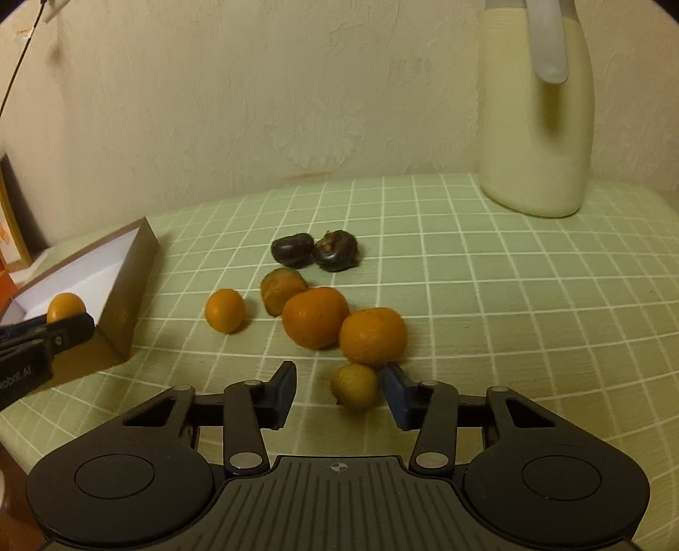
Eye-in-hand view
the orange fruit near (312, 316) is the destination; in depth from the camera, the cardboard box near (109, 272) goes closer
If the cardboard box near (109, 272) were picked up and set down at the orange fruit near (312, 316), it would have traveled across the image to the right.
